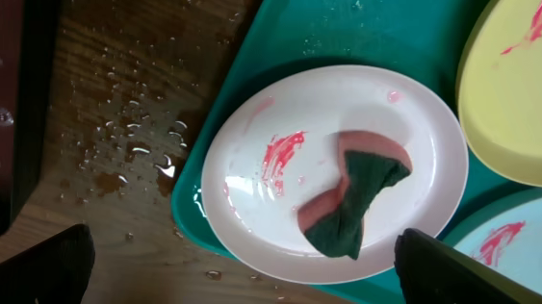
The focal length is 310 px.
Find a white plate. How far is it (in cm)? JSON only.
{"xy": [335, 98], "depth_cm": 21.2}
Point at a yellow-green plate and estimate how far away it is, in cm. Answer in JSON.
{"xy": [506, 67], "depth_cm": 19.8}
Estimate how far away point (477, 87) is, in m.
0.204
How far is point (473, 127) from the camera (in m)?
0.215
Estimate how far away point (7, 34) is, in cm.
19.6
